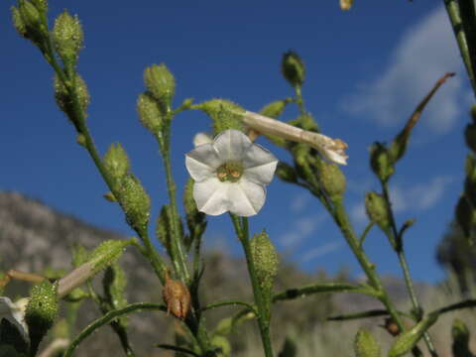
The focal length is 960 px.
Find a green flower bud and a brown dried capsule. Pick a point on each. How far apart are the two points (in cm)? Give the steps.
Green flower bud: pixel (41, 311), depth ≈ 17.7 cm
Brown dried capsule: pixel (177, 297), depth ≈ 18.4 cm
Offset in the image plane ≈ 2.5 cm
Depth offset = 18.4 - 17.7 = 0.7 cm
Total distance = √(offset in the image plane² + depth offset²) = √(2.5² + 0.7²) = 2.6 cm
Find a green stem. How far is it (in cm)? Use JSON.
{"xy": [91, 145], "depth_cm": 20.2}
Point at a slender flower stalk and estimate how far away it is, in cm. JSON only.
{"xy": [173, 200], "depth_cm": 20.9}
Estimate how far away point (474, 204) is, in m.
0.243
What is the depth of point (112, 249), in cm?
20.6
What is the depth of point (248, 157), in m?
0.204
